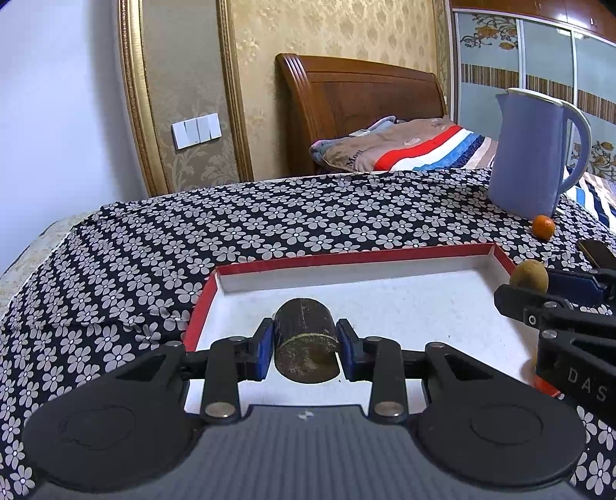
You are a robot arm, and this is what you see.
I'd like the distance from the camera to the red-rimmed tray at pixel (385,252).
The estimated depth of the red-rimmed tray at pixel (385,252) from the camera is 28.8 cm.
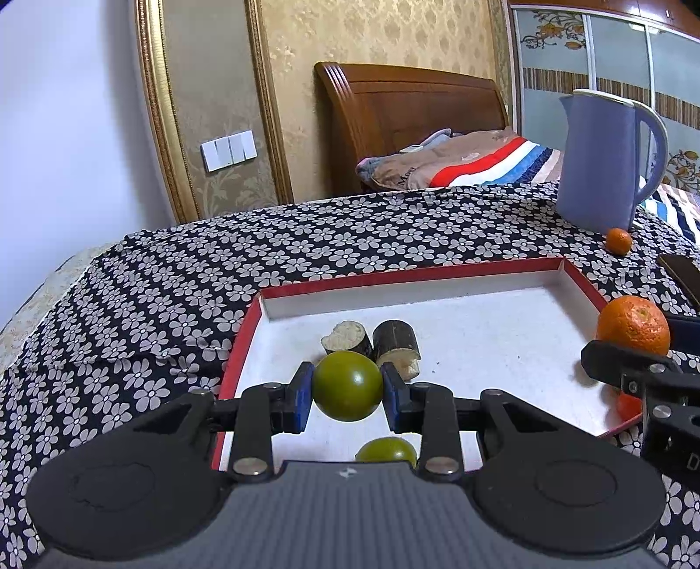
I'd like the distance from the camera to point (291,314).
The estimated depth of point (291,314) from the camera is 31.0 cm.
